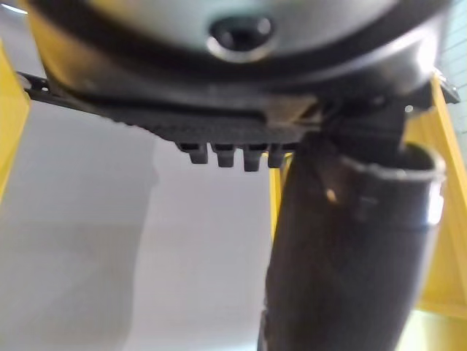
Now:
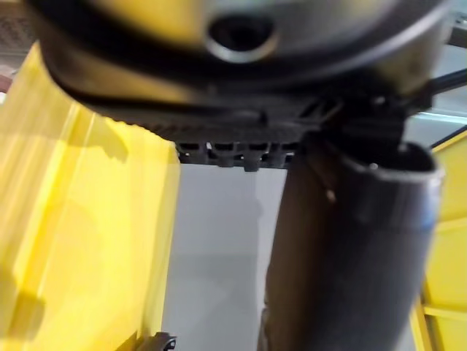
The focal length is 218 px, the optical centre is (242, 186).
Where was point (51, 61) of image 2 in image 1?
on the gripper
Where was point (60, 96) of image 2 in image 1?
out of view
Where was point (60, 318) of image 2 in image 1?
out of view
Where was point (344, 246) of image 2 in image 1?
on the gripper
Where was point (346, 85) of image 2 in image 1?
on the gripper
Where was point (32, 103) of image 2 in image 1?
out of view
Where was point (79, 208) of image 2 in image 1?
out of view
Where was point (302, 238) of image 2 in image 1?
on the gripper
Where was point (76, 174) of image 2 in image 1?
out of view
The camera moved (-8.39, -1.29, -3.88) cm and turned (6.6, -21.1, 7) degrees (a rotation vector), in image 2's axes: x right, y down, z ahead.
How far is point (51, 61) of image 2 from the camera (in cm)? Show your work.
Same point in image 1: it moves with the camera, so can't triangulate
Depth ≈ 4.9 cm
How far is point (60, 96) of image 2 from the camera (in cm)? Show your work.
Same point in image 1: out of view, so can't triangulate
Depth ≈ 14.6 cm
